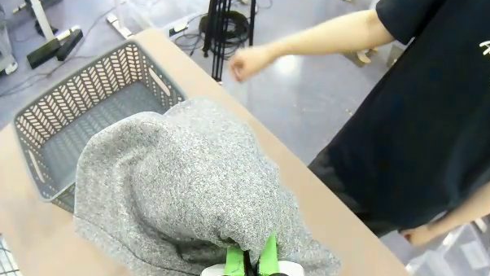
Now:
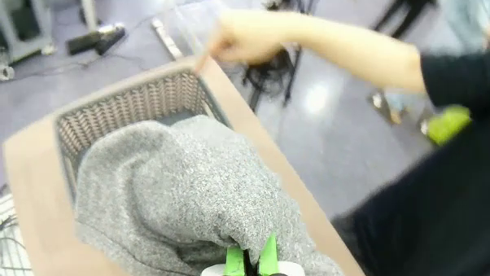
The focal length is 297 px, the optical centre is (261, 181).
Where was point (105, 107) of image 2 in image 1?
[57, 96]
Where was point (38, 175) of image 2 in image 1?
[11, 177]
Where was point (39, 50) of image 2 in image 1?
[3, 71]
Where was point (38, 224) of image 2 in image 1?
[17, 223]
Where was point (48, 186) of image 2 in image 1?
[21, 185]
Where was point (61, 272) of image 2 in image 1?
[44, 263]
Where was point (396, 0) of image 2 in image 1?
out of view
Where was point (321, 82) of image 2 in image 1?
[283, 39]
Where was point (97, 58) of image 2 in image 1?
[59, 64]
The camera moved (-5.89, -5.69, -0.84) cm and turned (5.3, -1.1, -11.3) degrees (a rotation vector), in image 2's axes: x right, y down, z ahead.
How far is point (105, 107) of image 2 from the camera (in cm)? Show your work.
Match in image 1: (57, 96)
Lens distortion: too large to triangulate
Depth by eye ≈ 50.4 cm
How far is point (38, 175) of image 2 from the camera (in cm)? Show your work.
Match in image 1: (11, 177)
Lens distortion: too large to triangulate
Depth by eye ≈ 51.3 cm
